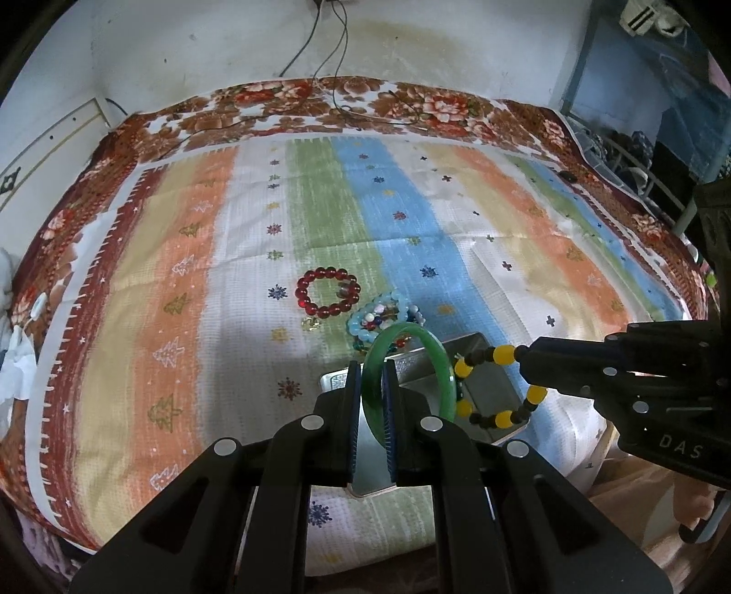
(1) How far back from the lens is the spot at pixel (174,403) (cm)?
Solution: approximately 20.8 centimetres
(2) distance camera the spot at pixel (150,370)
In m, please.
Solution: approximately 0.222 metres
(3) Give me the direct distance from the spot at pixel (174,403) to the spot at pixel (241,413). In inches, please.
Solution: approximately 2.9 inches
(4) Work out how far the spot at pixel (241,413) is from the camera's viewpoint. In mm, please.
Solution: approximately 218 millimetres
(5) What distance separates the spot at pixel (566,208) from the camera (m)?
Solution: approximately 0.564 metres
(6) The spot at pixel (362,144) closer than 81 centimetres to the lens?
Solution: yes
